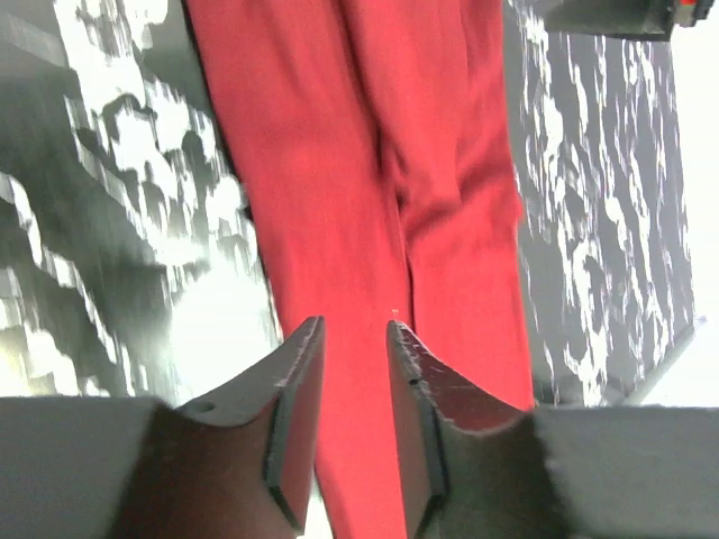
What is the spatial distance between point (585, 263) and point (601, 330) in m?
0.088

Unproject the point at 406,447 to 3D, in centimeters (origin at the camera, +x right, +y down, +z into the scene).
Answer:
(1.0, 3.7, 9.3)

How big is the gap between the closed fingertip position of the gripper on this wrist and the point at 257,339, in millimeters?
135

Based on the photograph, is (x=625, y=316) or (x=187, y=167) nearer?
(x=187, y=167)

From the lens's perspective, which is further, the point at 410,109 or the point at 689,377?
the point at 689,377

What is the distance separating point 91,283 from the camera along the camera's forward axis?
216 mm

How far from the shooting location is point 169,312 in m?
0.237

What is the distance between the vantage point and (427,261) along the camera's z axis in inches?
12.92

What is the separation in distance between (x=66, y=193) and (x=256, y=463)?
209 millimetres

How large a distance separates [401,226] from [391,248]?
18 mm

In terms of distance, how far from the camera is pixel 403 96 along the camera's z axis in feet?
0.949

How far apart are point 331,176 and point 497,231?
16.2 centimetres

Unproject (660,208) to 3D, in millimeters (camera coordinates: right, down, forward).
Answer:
(374, -82, 542)

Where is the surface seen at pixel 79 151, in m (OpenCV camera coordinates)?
(-0.136, -0.059, 0.208)

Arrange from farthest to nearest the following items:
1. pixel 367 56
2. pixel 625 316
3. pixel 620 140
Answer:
pixel 625 316
pixel 620 140
pixel 367 56

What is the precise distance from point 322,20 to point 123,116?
129mm

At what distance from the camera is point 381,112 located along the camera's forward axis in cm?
28.2

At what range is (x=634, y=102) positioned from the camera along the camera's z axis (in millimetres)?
485

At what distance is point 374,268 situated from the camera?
0.302 metres

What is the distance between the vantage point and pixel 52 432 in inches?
1.28

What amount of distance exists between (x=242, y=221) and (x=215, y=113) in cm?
6.1

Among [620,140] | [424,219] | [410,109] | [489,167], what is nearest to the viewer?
[410,109]

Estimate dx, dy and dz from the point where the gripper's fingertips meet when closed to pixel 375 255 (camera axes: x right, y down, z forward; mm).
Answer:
(12, -32, 151)

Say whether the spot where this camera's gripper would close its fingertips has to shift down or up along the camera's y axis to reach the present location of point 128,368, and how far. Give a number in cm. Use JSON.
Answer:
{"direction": "down", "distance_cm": 3.1}

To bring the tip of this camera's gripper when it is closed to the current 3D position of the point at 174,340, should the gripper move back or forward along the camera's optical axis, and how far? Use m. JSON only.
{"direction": "forward", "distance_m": 0.091}

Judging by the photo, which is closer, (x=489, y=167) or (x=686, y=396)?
(x=489, y=167)

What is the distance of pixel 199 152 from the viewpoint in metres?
0.239
